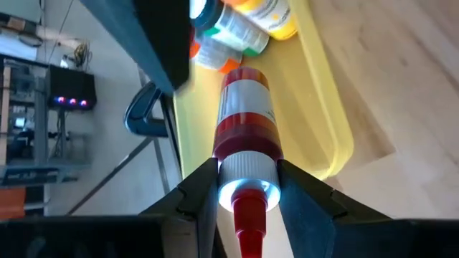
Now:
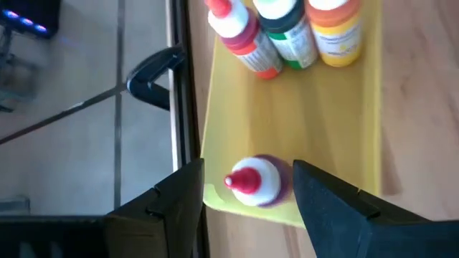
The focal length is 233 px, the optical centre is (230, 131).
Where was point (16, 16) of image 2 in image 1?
[65, 99]
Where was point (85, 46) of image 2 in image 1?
[119, 106]
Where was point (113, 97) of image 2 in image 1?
[152, 143]
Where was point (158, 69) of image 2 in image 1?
[147, 103]
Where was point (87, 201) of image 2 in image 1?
hidden
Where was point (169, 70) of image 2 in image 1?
[157, 101]
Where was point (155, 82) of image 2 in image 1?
[150, 116]
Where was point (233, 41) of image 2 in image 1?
hidden
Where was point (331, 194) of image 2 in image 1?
on the gripper
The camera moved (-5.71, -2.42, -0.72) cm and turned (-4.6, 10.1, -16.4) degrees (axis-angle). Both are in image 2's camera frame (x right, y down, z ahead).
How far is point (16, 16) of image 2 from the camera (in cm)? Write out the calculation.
In image 1: (65, 99)
Lens distortion: small
Without the rotation = (65, 99) rotated by (4.6, -10.1, 16.4) degrees = (12, 13)
Shift in x = 12 - 16 = -4 px, too small to triangulate
Depth: about 231.6 cm
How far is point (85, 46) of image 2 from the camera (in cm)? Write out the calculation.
In image 1: (119, 106)
Lens distortion: small
Without the rotation = (119, 106) rotated by (4.6, -10.1, 16.4) degrees = (78, 43)
Shift in x = 78 - 85 = -7 px, too small to triangulate
Depth: about 220.7 cm
